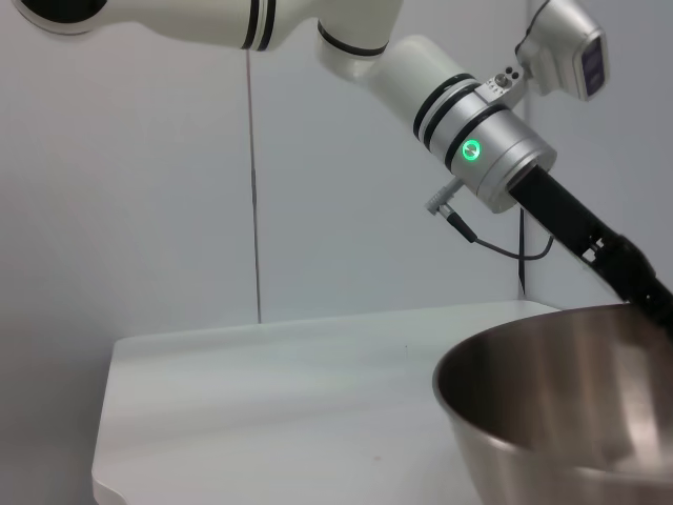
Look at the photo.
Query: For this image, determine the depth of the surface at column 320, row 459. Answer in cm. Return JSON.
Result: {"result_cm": 46.9}
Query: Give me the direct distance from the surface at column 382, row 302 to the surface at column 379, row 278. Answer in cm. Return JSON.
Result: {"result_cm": 3.7}
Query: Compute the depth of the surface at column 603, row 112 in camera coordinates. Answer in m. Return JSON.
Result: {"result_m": 0.844}
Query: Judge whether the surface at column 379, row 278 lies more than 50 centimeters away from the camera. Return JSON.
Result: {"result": true}
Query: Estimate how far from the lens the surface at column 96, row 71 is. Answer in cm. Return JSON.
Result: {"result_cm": 76.5}
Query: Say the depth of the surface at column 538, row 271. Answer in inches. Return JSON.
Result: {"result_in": 37.8}
